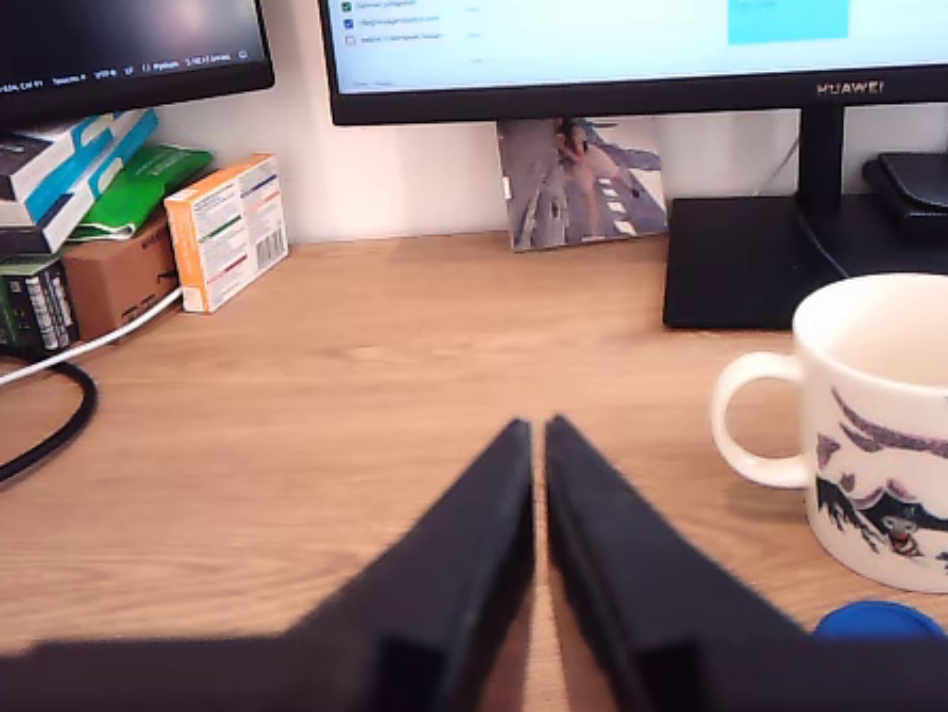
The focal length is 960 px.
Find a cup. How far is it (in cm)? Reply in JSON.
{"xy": [917, 431], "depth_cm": 29.7}
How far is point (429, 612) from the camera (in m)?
0.08
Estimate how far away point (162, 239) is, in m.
0.58
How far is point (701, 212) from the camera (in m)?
0.64
